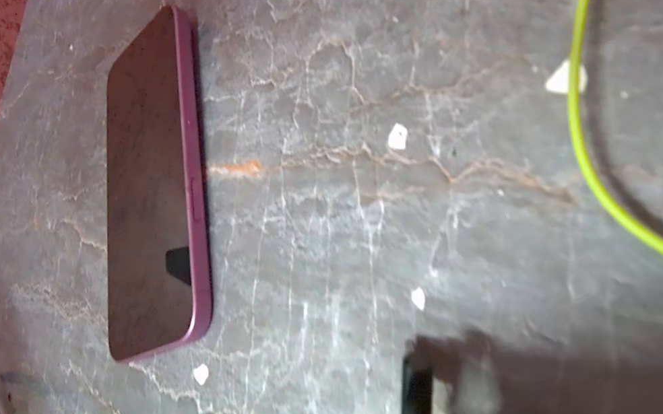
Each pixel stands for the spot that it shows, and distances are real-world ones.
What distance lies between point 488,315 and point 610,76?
0.058 m

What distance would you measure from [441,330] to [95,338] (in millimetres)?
204

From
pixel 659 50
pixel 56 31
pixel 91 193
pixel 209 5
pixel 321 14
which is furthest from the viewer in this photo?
pixel 56 31

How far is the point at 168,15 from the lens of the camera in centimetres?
22.0

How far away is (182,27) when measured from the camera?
21.7 cm

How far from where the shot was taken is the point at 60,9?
377 millimetres

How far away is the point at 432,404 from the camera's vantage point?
0.376 feet

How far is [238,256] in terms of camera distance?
17.9 centimetres

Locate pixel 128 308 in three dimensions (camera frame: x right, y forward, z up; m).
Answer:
(-0.089, 0.215, -0.042)

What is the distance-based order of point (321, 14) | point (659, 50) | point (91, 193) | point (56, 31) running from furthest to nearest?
point (56, 31) > point (91, 193) > point (321, 14) > point (659, 50)

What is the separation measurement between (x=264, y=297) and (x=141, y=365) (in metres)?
0.087

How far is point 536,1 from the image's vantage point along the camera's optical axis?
0.358 feet

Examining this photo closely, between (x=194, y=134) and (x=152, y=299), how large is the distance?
0.068 metres

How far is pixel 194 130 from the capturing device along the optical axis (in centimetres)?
20.5

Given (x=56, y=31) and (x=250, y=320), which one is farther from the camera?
(x=56, y=31)

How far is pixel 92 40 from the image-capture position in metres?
0.318

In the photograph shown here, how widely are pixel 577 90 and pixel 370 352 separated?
0.275ft

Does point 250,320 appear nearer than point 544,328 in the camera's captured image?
No

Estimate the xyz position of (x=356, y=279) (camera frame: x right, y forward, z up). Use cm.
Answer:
(0.8, 13.7, -2.0)

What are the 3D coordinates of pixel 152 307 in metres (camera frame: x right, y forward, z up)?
(-0.073, 0.200, -0.039)

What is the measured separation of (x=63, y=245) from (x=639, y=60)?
31.3 cm

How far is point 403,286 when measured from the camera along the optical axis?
126 mm

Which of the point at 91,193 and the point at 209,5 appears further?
the point at 91,193
